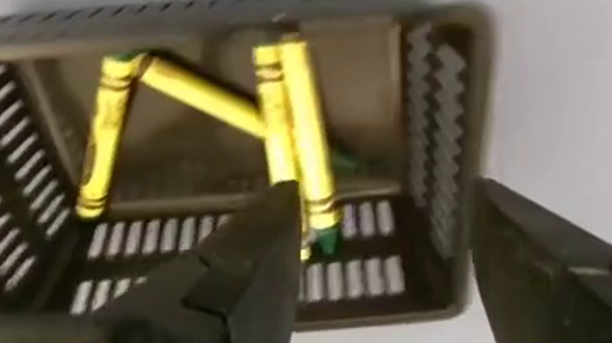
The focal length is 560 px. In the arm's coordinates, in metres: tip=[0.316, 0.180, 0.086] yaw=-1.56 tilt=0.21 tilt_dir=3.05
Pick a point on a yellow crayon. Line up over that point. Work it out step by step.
Yellow crayon: at (123, 67)
Where the gripper would land: (372, 35)
Error right in the picture: about -0.077 m
Error up in the picture: about -0.004 m
Picture right, in the arm's axes = (cos(yaw), sin(yaw)) = (cos(-1.56), sin(-1.56)) = (0.011, -1.000)
Picture up, in the arm's axes = (-sin(yaw), cos(yaw)) = (1.000, 0.011)
Move = error right * picture right + error up * picture up = -0.077 * (0.011, -1.000) + (-0.004) * (1.000, 0.011) = (-0.005, 0.077) m
New position = tip + move = (0.316, 0.180) + (-0.005, 0.077) = (0.311, 0.257) m
Distance to move = sqrt((-0.005)^2 + 0.077^2) = 0.077 m
Lined up already (within 0.02 m)? 0.077 >= 0.02, so no
